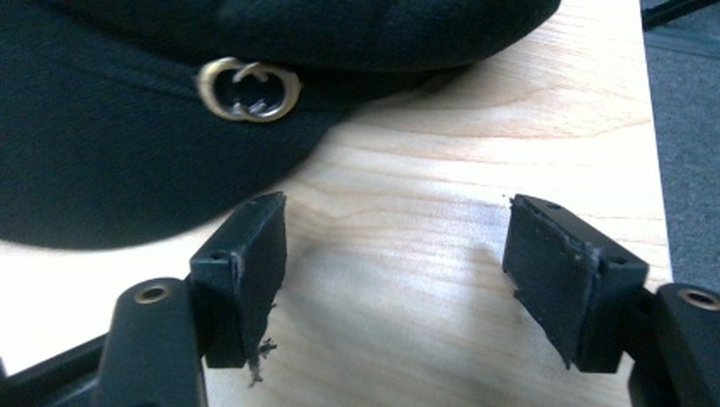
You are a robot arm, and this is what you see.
Comparing how far the point at (715,151) and the point at (634,200) are from the camera, the farther is the point at (715,151).
Comparing how far the point at (608,153) and the point at (695,195) are from the camera, the farther is the point at (695,195).
Comparing how far the point at (481,309) and the point at (562,126) are from the camera, the farther is the point at (562,126).
